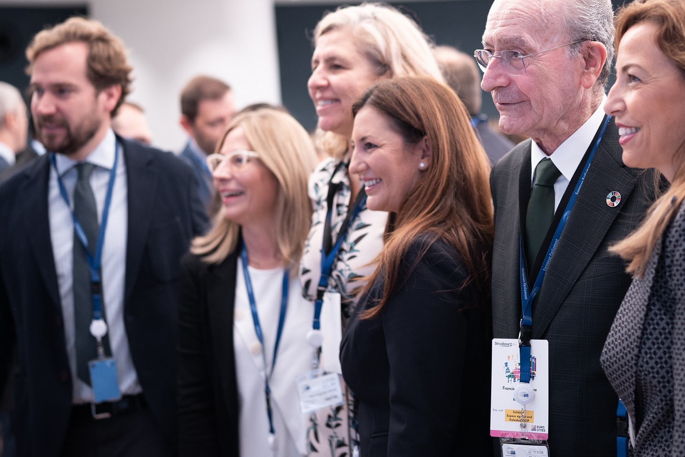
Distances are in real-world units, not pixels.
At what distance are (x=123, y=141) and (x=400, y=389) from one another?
151 cm

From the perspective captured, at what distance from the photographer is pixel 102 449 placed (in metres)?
2.86

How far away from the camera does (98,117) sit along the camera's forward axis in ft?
10.1

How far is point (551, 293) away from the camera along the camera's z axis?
6.12ft

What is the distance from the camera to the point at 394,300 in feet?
6.80

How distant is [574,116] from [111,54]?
5.10 feet

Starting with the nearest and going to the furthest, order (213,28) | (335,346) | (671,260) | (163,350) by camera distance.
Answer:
(671,260), (335,346), (163,350), (213,28)

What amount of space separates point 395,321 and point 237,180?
2.95ft

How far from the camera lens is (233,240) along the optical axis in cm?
283

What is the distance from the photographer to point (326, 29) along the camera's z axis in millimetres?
2847

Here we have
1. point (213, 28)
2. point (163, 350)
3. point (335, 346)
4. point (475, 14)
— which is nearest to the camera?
point (335, 346)

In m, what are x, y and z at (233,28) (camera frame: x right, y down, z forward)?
(-1.05, -1.96, 10.30)

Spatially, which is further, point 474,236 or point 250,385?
point 250,385

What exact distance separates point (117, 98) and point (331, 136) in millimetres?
730

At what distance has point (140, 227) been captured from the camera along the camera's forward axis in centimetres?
297

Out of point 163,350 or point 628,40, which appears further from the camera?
point 163,350

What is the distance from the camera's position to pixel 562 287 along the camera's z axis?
1852mm

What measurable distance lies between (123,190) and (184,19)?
7817 mm

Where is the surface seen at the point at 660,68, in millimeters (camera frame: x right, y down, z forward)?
(530, -267, 1670)

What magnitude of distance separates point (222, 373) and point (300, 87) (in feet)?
32.7

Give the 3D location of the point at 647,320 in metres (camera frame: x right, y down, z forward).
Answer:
(0.47, 0.14, 1.57)

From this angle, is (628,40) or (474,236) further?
(474,236)

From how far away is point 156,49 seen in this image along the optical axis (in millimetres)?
10825
